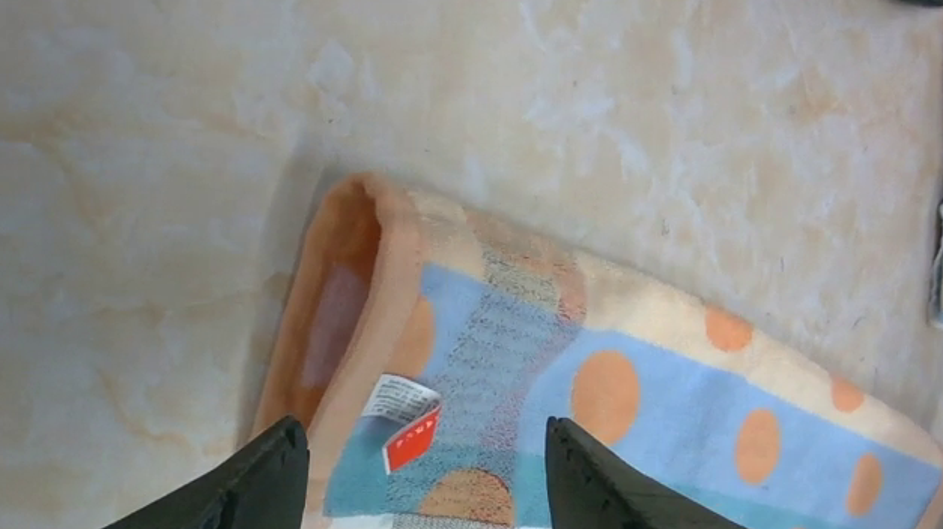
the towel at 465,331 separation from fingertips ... 2.8 inches
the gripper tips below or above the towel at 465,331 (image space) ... below
